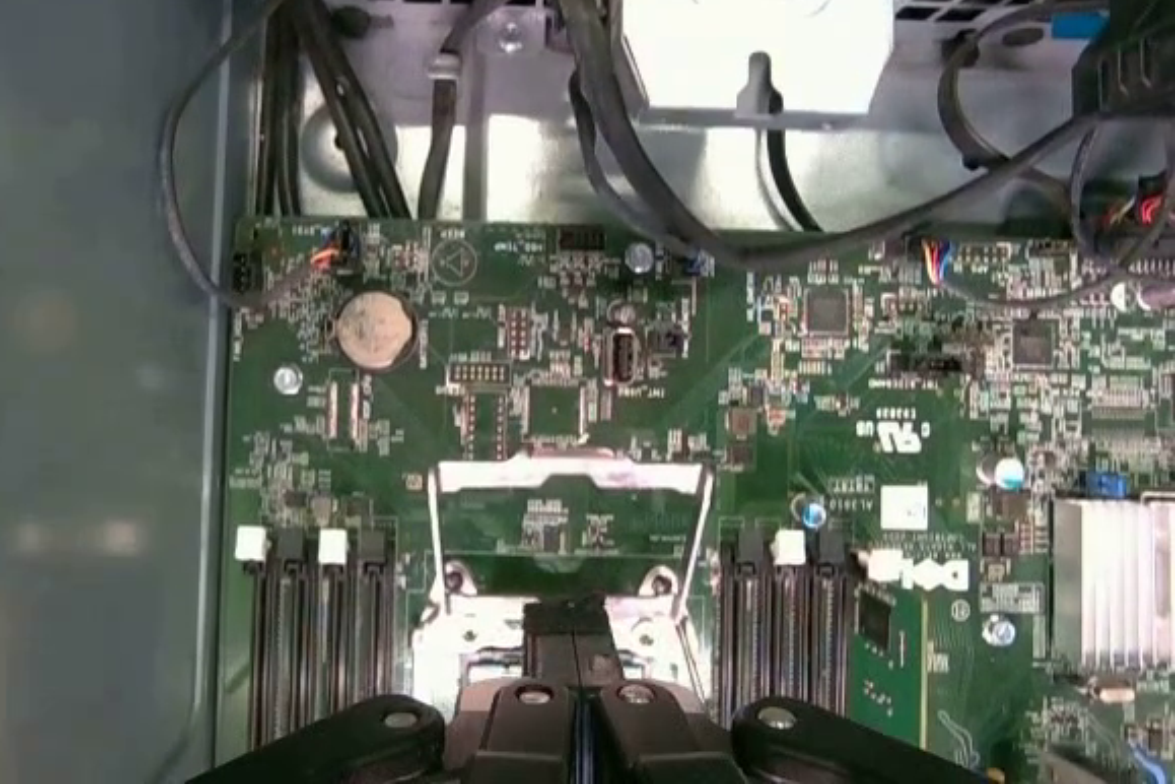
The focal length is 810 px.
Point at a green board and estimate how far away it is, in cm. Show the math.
Position in the image: (690, 409)
Edges: (225, 488), (1049, 509)
Apparent span = √((1049 − 225)² + (509 − 488)²) = 824 px
Real span ≈ 22.5 cm
Depth = focal length × real span ÷ apparent span = 810 × 22.5 ÷ 824 = 22.1 cm
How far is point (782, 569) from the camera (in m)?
0.211
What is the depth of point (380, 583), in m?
0.212
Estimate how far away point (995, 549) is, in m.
0.217
